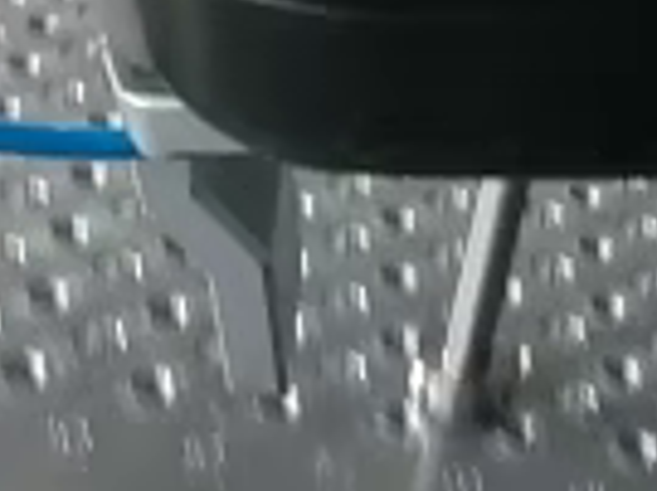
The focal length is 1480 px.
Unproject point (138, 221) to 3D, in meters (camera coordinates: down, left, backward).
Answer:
(-0.004, 0.035, -0.275)

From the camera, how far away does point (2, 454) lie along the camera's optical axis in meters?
0.22

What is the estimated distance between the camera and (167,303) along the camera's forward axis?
10.06 inches

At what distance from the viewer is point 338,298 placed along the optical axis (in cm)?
26.6

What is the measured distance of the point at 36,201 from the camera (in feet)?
0.91

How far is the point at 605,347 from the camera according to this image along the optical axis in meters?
0.26

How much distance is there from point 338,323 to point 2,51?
0.363ft

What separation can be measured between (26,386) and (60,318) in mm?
18

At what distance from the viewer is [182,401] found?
23.4 centimetres

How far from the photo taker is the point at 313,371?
24.5cm

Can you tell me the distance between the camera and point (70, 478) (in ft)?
0.71

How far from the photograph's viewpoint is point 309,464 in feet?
0.74

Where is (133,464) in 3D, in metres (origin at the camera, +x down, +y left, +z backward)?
(0.032, 0.029, -0.221)

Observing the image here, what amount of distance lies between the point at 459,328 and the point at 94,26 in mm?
141

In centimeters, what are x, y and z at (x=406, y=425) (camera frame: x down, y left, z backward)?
(2.9, -1.3, -23.7)

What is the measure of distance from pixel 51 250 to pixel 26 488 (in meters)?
0.06
